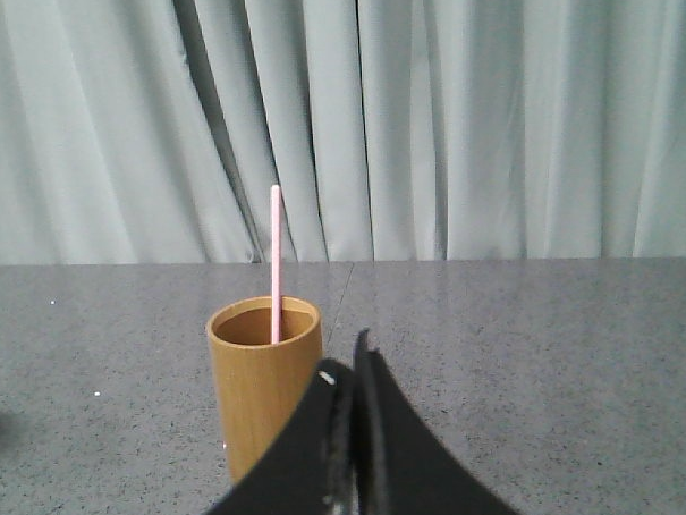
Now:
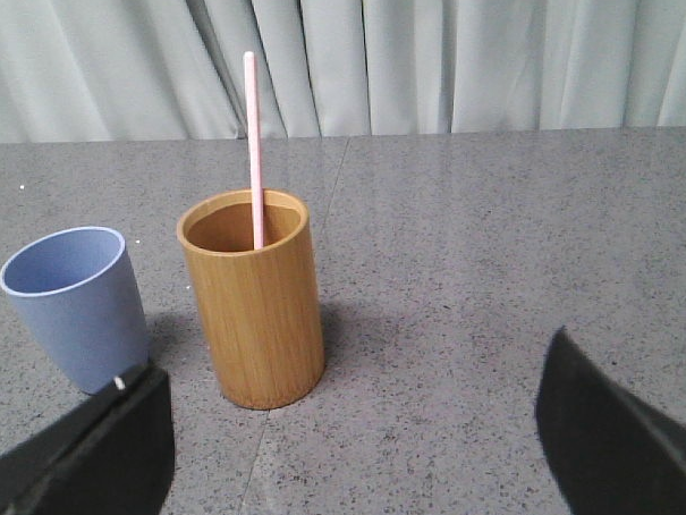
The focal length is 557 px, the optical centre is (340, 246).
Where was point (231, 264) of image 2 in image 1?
[253, 356]
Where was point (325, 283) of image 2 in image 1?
hidden
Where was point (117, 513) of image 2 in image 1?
on the gripper
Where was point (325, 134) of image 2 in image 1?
[332, 259]
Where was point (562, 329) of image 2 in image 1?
[551, 432]
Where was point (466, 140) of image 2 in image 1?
[460, 266]
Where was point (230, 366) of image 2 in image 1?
[244, 457]
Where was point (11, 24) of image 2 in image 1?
[61, 162]
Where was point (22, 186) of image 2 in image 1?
[52, 302]
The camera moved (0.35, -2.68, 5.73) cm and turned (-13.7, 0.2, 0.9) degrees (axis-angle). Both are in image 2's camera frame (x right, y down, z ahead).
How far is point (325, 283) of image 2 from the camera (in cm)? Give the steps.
Match in image 1: hidden, so can't triangulate
Estimated depth ≈ 50.0 cm
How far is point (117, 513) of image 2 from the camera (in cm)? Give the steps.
Match in image 1: it moves with the camera, so can't triangulate
Estimated depth ≈ 9.3 cm
